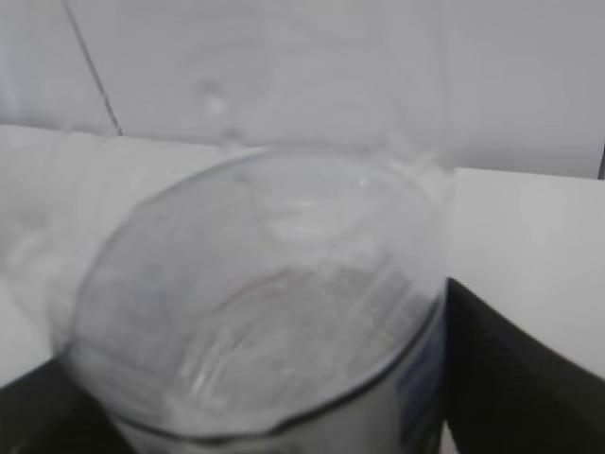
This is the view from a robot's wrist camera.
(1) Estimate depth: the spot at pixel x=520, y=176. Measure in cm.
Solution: 28.7 cm
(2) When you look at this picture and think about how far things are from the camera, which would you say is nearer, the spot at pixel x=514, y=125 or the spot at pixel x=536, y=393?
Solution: the spot at pixel x=536, y=393
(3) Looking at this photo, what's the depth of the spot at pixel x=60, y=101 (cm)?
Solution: 48.7 cm
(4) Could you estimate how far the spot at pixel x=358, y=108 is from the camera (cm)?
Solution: 34.2 cm
